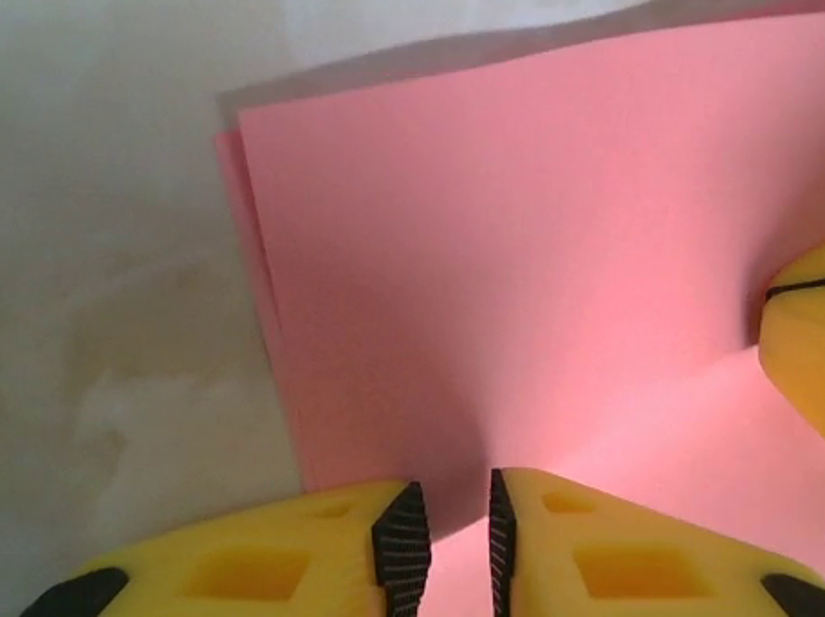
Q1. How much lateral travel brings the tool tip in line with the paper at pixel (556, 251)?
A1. right by 1.3cm

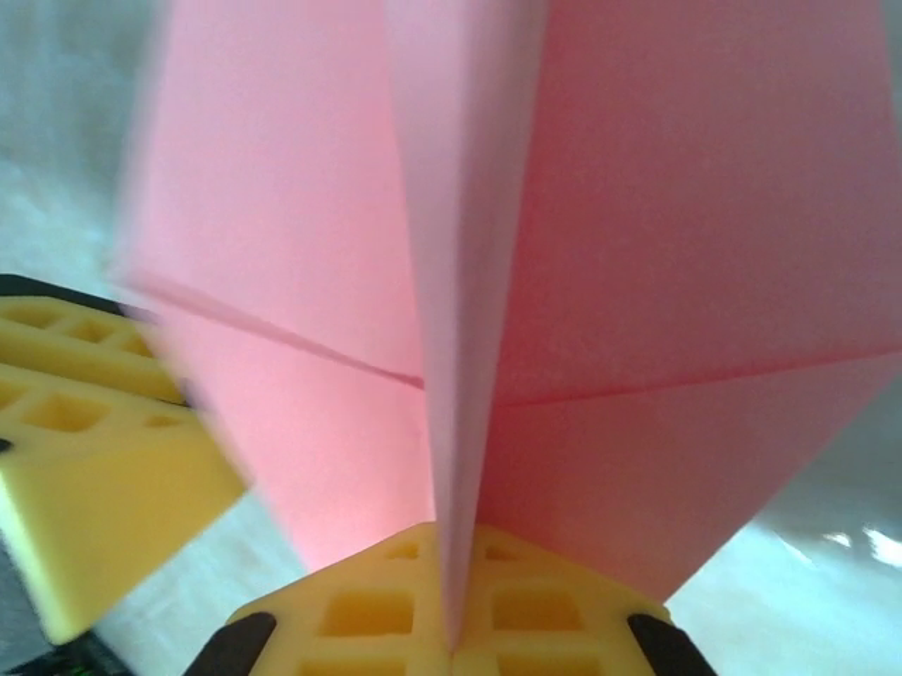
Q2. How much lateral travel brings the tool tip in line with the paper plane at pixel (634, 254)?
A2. right by 2.9cm

